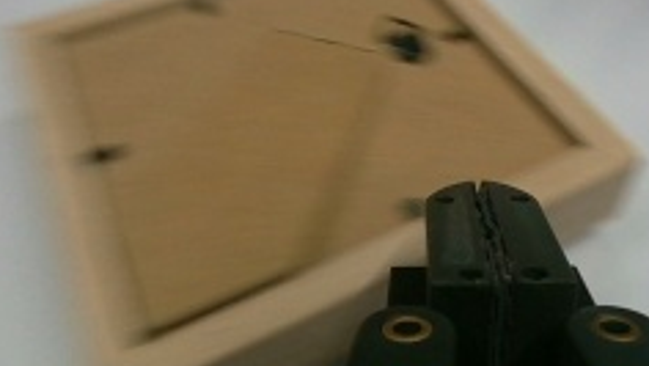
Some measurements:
Determine whether the point at (334, 331) is located at a distance greater than 6 centimeters from the camera. Write 1 for yes and 0 for no.
1

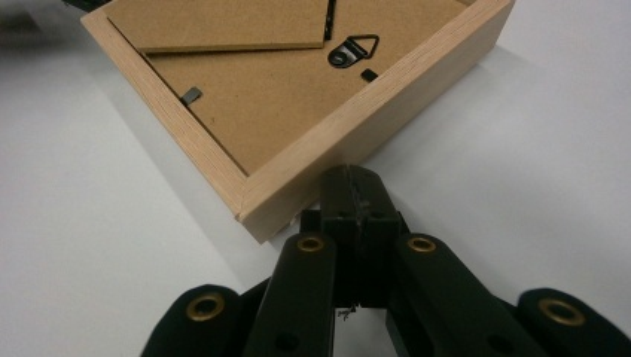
Determine whether the point at (545, 235) is located at a distance greater than 4 centimeters from the camera. Write 1 for yes and 0 for no.
1

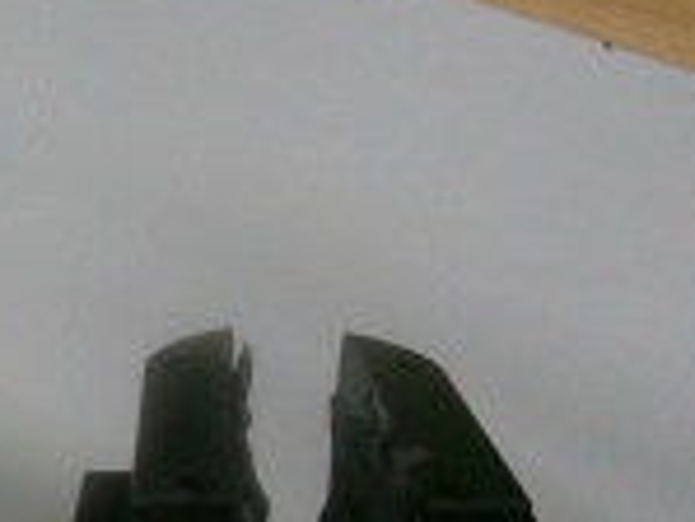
Determine whether the point at (20, 90) is located at a distance greater than 20 centimeters from the camera. Write 1 for yes and 0 for no.
1

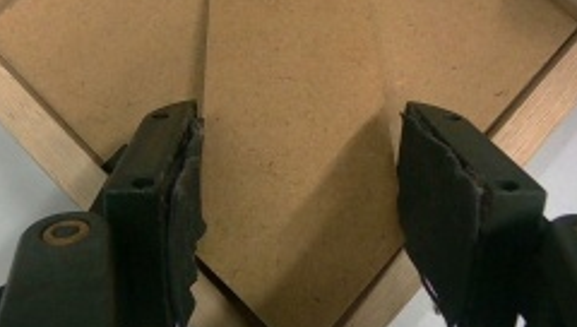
Determine whether the point at (474, 183) is located at a distance greater than 4 centimeters from the camera. Write 1 for yes and 0 for no.
1

